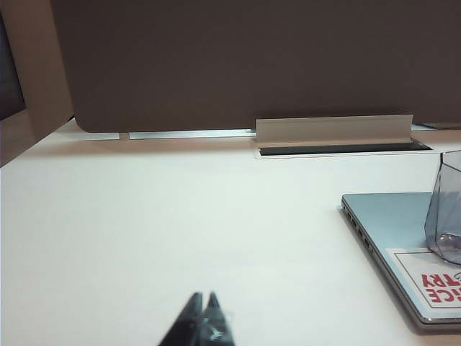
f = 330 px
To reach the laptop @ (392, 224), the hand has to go right.
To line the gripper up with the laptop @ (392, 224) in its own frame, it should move 203 millimetres to the right and 176 millimetres down.
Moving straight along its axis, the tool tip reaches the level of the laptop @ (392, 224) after 267 millimetres.
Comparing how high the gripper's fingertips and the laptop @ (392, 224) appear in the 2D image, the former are lower.
